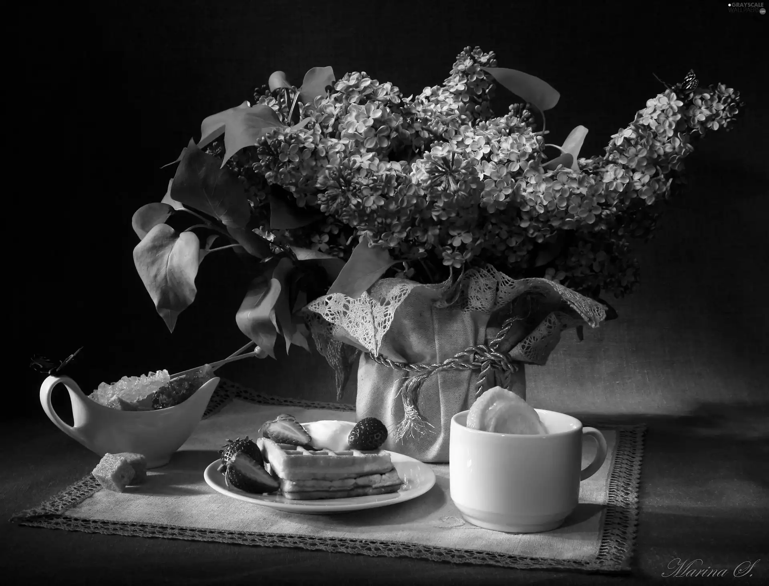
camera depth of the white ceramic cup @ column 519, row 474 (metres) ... 0.935
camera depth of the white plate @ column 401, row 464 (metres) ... 1.062
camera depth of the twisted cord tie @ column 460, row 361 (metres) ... 1.093
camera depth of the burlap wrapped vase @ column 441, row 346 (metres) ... 1.095
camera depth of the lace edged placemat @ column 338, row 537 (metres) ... 0.956
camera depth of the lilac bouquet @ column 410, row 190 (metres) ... 1.022
